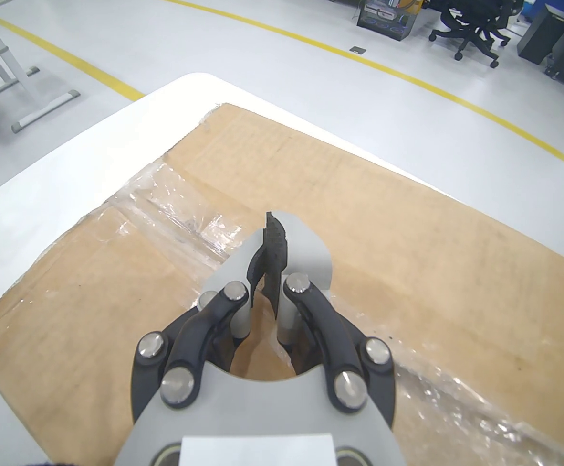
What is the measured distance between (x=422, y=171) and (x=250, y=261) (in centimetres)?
141.5

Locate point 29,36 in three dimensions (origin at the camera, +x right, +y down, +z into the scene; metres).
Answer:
(-2.611, -2.051, 1.886)

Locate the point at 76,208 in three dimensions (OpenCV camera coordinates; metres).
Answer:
(-0.320, -0.037, 0.324)

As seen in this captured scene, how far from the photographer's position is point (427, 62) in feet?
6.035

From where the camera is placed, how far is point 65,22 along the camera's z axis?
2.018 m

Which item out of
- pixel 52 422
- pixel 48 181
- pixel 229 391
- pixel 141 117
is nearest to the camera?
pixel 229 391

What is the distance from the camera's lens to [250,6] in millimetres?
2244

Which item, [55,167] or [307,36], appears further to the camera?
[307,36]

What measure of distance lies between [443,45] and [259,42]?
173.2cm

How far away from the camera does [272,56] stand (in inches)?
68.27

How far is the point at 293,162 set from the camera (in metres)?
0.173

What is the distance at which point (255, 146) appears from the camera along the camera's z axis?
0.179 metres

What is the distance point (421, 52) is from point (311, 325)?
2723mm

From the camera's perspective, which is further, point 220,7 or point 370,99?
point 220,7

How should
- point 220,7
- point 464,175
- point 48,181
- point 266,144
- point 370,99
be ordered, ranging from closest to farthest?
point 266,144 → point 48,181 → point 464,175 → point 370,99 → point 220,7

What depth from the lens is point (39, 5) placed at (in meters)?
2.393

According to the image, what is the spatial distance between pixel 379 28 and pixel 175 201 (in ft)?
9.288

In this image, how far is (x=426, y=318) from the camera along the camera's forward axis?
0.122 metres

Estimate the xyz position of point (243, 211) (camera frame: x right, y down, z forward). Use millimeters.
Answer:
(-27, -14, 148)

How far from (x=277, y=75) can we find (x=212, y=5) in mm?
1587

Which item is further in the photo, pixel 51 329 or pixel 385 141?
pixel 385 141

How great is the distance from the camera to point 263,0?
7.653ft

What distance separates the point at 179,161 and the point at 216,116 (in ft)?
0.194
